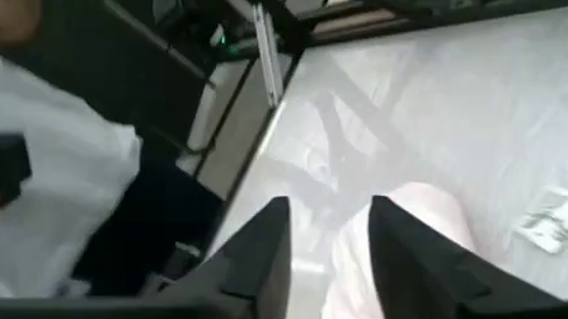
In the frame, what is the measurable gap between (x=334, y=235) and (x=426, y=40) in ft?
0.866

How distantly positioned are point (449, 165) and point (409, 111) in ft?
0.297

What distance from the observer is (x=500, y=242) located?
1.089 feet

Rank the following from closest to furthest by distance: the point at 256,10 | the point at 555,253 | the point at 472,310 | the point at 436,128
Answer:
the point at 472,310
the point at 555,253
the point at 436,128
the point at 256,10

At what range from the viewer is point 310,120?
559 mm

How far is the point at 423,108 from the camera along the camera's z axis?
0.445 m

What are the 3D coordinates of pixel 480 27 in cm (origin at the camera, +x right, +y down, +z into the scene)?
(22.3, -14.9, 45.3)

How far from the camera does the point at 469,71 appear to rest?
432 mm

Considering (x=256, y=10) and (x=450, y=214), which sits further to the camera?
(x=256, y=10)

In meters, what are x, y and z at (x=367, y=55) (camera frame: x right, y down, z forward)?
(0.114, -0.142, 0.551)

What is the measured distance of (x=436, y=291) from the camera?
0.066m

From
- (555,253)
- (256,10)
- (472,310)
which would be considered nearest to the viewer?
(472,310)

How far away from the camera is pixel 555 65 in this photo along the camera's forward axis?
37.3 cm

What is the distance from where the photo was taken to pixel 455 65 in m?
0.447

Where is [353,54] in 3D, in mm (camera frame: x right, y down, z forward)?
(98, -148, 570)

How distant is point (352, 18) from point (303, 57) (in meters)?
0.102

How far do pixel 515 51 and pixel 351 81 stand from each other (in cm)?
19.9

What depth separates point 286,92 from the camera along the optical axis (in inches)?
24.72

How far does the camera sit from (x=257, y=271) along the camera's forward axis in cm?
6.6

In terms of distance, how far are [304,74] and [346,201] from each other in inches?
9.75

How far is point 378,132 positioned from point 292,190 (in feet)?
0.414

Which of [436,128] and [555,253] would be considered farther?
[436,128]
